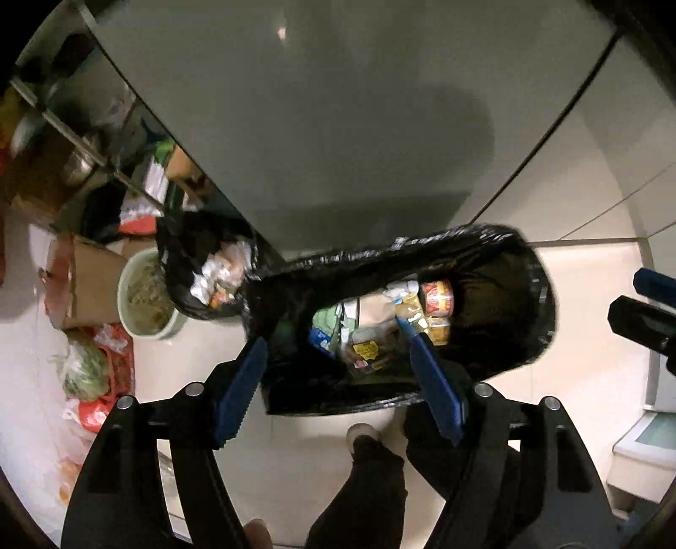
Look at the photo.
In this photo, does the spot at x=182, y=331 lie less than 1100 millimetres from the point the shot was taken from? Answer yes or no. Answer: Yes
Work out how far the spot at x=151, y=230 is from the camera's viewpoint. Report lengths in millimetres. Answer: 673 millimetres
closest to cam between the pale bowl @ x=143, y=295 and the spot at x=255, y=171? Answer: The spot at x=255, y=171
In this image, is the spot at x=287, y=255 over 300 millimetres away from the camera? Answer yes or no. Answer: Yes
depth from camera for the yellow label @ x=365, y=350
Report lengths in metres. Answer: 0.585 metres
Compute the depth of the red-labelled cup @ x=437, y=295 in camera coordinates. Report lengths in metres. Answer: 0.571 metres
